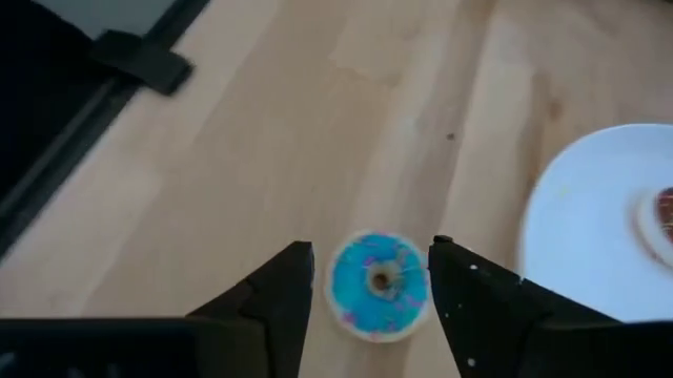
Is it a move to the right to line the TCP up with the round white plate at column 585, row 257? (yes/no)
Yes.
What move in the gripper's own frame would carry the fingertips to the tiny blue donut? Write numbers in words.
Right: five millimetres, then down: thirty-one millimetres, then forward: eighteen millimetres.
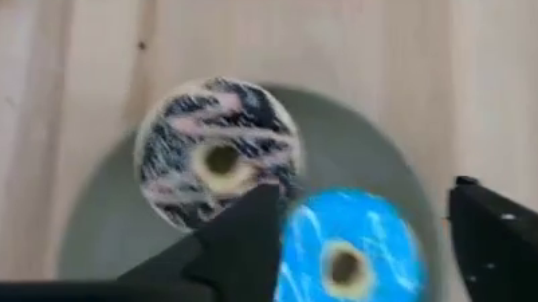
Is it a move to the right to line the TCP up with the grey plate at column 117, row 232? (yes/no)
No.
